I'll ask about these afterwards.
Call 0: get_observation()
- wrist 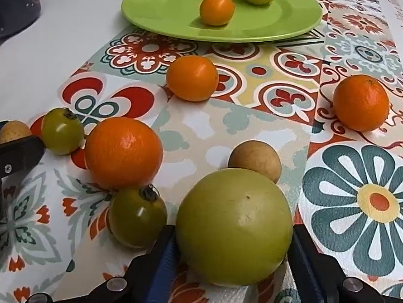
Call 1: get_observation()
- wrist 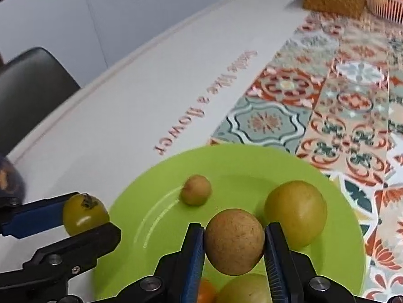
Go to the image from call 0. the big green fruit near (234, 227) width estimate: 4.4 centimeters
